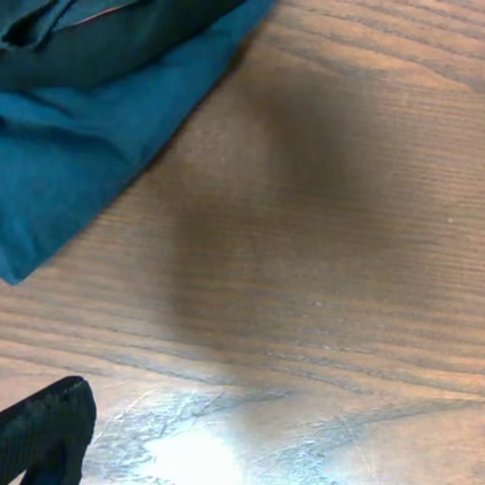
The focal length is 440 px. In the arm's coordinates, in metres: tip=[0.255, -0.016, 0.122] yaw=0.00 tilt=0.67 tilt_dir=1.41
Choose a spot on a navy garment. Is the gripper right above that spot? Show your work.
Navy garment: pixel (15, 148)
Spot straight below the gripper: (264, 361)
Gap right in the image ≈ -0.106 m
Gap up in the image ≈ 0.085 m
Image right, in the arm's axes = (cos(yaw), sin(yaw)) = (cos(0.00), sin(0.00)) = (1.000, 0.000)
Image up, in the arm's axes = (-sin(yaw), cos(yaw)) = (0.000, 1.000)
Move = gap right × image right + gap up × image up = -0.106 × (1.000, 0.000) + 0.085 × (0.000, 1.000) = (-0.106, 0.085) m
New position = tip + move = (0.255, -0.016) + (-0.106, 0.085) = (0.149, 0.069) m
Length of the move = √((-0.106)² + 0.085²) = 0.136 m
Lined up (within 0.02 m)? 0.136 ≥ 0.02, so no
